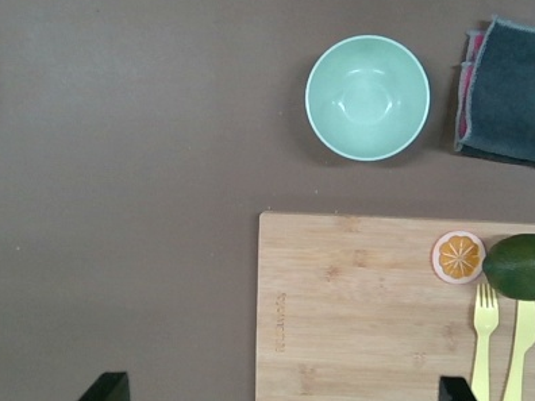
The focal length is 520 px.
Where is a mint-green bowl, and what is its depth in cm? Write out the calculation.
Position in the image: (366, 93)
Opposite edges: (367, 35), (367, 159)
Apparent span = 159 - 35 = 124 px
Actual span ≈ 12.3 cm
Depth = focal length · actual span / apparent span = 520 · 12.3 / 124 = 51.6 cm
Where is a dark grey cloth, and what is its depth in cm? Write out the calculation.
Position in the image: (516, 100)
Opposite edges: (504, 160), (529, 27)
Apparent span = √((529 - 504)² + (160 - 27)²) = 135 px
Actual span ≈ 14.1 cm
Depth = focal length · actual span / apparent span = 520 · 14.1 / 135 = 54.3 cm
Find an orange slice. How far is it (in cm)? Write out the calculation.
Position in the image: (460, 250)
Opposite edges: (459, 231), (459, 282)
Apparent span = 282 - 231 = 51 px
Actual span ≈ 5.5 cm
Depth = focal length · actual span / apparent span = 520 · 5.5 / 51 = 56.1 cm
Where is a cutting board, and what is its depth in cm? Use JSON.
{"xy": [361, 327], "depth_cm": 57.4}
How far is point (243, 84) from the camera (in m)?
0.564
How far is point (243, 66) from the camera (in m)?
0.562
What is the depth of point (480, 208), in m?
0.567
